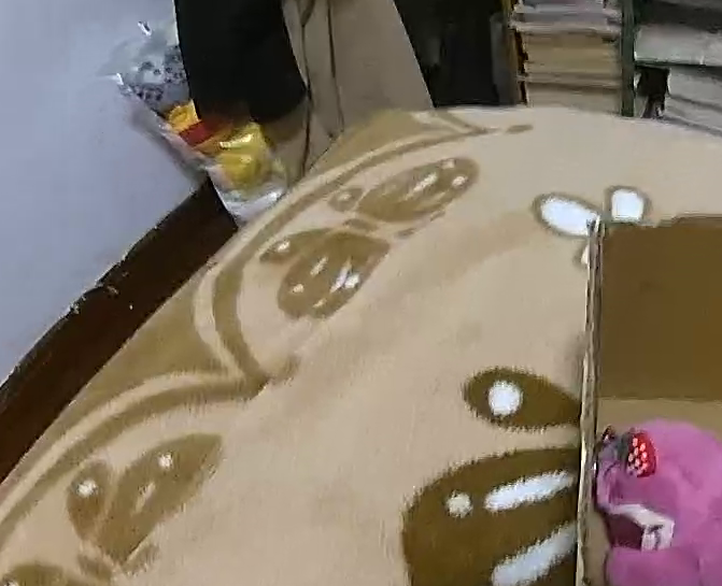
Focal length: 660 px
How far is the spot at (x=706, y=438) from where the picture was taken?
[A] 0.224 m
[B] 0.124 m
A
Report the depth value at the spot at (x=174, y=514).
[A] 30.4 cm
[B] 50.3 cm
A
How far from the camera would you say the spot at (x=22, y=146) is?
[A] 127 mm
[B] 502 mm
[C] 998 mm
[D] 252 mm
C
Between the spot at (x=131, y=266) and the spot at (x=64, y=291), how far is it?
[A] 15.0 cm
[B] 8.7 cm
A
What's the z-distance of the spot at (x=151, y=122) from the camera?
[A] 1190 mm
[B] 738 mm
A
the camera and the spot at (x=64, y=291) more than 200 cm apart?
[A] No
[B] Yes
A
